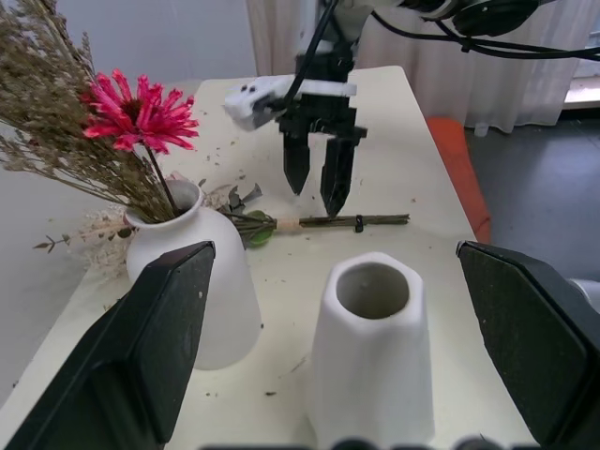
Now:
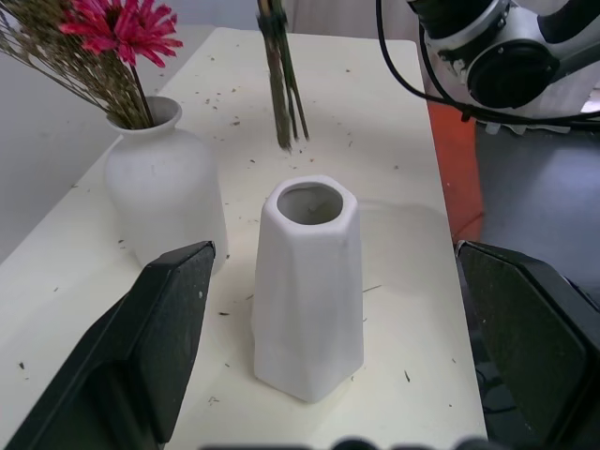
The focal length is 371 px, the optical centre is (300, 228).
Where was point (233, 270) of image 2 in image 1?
[271, 340]
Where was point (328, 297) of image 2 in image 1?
[404, 386]
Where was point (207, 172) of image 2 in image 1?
[235, 248]
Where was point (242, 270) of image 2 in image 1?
[280, 339]
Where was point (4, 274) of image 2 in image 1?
[29, 380]
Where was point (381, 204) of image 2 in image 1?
[407, 243]
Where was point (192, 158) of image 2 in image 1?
[219, 239]
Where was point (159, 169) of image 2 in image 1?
hidden
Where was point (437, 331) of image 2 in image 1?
[499, 378]
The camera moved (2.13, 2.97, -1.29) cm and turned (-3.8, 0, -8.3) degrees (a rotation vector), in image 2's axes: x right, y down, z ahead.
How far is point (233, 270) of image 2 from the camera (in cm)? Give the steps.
Match in image 1: (271, 340)
Lens distortion: small
Without the rotation = (271, 340) rotated by (3.8, 0, 8.3) degrees = (258, 308)
Disparity in y = 308 - 270 = 38 px
Pixels from centre = 308 - 228 = 80 px
Depth = (focal length * move down - pixels from centre * move ahead) / disparity = (371 * 2.97 - 80 * (-1.29)) / 38 = (1101.87 - (-103.2)) / 38 = 1205.07 / 38 = 31.7 cm
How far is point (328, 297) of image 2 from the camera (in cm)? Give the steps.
Match in image 1: (404, 386)
Lens distortion: small
Without the rotation = (404, 386) rotated by (3.8, 0, 8.3) degrees = (380, 371)
Disparity in y = 371 - 297 = 74 px
Pixels from centre = 371 - 228 = 143 px
Depth = (focal length * move down - pixels from centre * move ahead) / disparity = (371 * 2.97 - 143 * (-1.29)) / 74 = (1101.87 - (-184.47)) / 74 = 1286.34 / 74 = 17.4 cm
